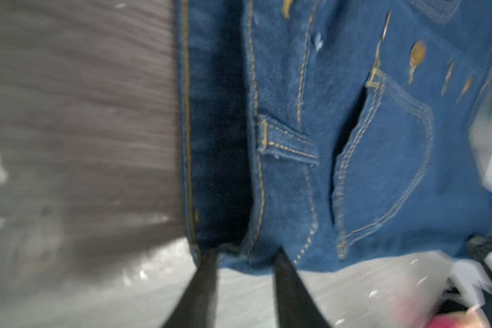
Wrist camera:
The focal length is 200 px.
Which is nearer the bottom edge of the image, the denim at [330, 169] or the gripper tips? The gripper tips are nearer the bottom of the image than the denim at [330, 169].
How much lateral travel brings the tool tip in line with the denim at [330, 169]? Roughly 6.0 centimeters to the right for the denim at [330, 169].
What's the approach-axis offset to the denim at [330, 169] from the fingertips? I'd say 5.2 centimeters.
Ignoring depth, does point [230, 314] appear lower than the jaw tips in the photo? Yes.
